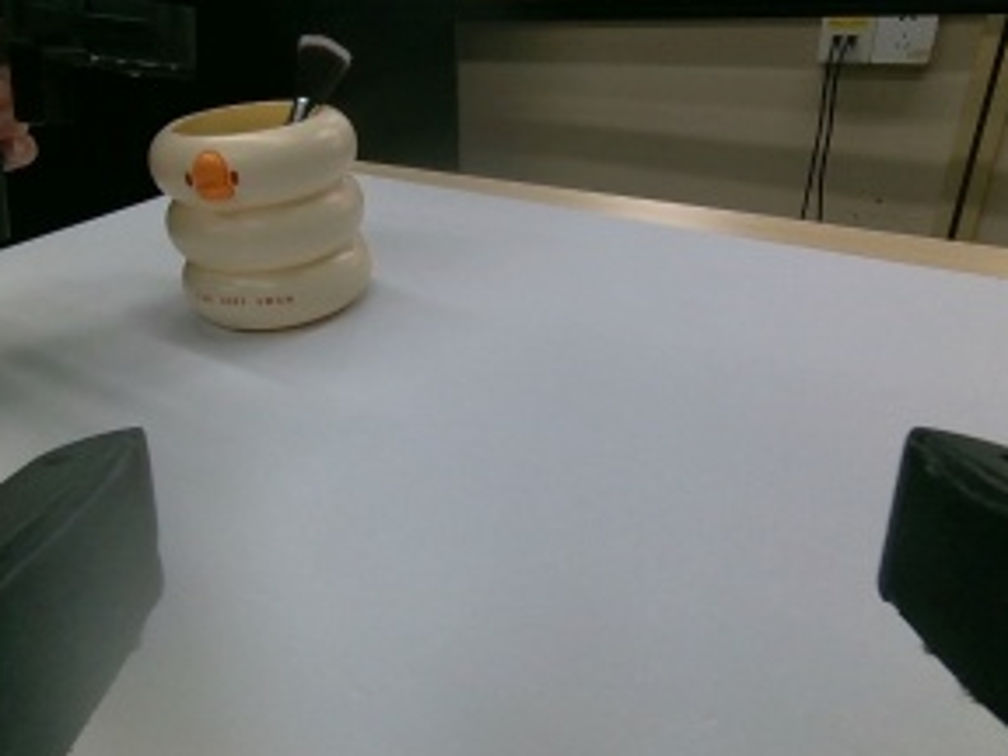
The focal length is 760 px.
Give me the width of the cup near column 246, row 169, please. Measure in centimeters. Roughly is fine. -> Approximately 9 centimeters
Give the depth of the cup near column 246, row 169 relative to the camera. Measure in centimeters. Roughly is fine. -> Approximately 34 centimeters
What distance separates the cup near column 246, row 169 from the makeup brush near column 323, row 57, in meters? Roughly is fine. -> Approximately 0.08 meters
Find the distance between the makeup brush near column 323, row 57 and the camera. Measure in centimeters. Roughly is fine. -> Approximately 38 centimeters
